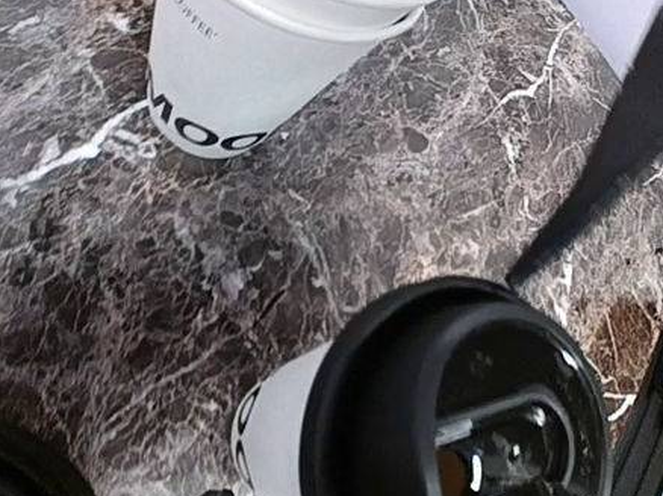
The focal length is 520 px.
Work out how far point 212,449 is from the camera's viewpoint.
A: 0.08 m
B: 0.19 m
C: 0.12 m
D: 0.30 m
B: 0.19 m
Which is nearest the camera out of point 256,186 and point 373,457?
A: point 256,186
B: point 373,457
B: point 373,457
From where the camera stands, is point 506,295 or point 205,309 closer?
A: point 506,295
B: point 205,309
A: point 506,295
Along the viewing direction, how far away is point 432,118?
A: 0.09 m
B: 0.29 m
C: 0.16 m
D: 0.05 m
B: 0.29 m
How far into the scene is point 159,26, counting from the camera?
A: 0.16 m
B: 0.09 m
A: 0.16 m
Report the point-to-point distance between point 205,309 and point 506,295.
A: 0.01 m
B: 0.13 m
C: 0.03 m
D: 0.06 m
B: 0.13 m
